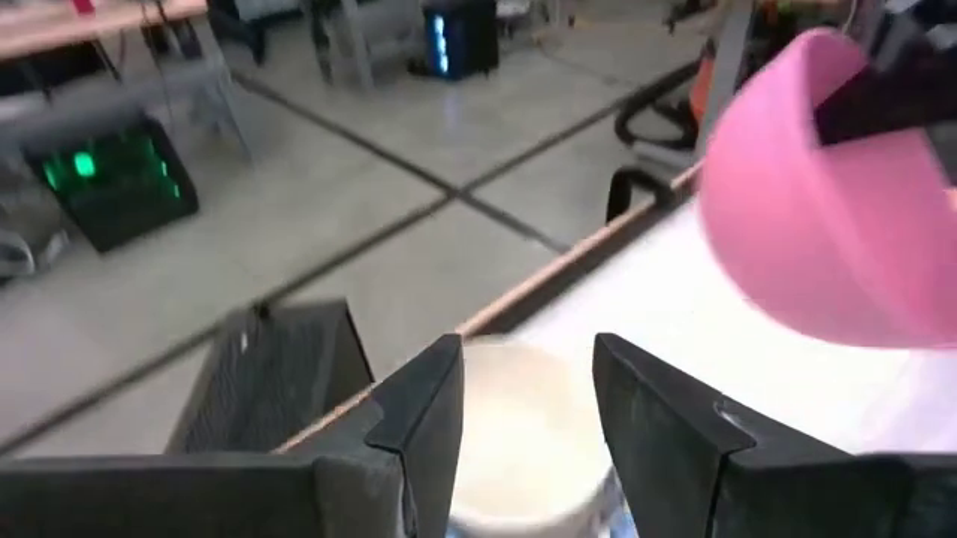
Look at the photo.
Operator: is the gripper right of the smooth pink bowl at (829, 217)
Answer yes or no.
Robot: no
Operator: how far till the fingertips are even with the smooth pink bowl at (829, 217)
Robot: 7.7 cm
